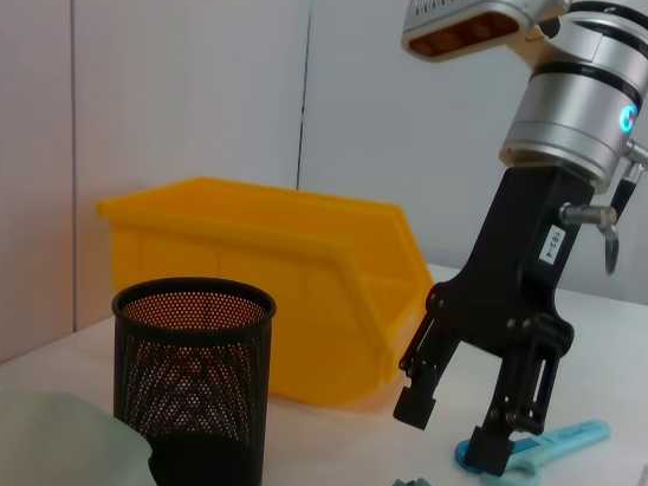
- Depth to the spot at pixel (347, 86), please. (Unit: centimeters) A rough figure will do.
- The spot at pixel (347, 86) sits about 86 cm away.
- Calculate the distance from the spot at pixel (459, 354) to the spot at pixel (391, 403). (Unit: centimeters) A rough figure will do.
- My estimate is 11 cm.
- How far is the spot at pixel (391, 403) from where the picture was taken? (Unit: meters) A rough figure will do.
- 0.49 m or so.
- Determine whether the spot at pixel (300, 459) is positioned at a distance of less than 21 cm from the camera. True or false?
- false
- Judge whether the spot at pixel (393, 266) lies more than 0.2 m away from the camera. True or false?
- true
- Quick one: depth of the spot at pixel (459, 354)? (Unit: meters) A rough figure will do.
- Looks like 0.59 m.
